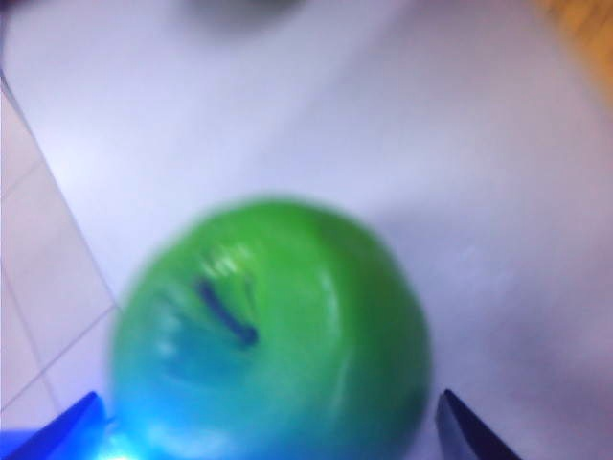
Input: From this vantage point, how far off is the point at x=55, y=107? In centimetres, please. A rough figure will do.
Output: 25 cm
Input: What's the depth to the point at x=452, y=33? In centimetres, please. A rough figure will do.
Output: 18 cm
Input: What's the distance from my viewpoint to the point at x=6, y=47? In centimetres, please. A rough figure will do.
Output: 29 cm
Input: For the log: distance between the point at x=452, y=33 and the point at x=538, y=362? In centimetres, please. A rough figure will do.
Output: 13 cm
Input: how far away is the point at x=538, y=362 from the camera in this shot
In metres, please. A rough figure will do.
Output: 0.13 m
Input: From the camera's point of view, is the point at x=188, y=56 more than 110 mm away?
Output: yes
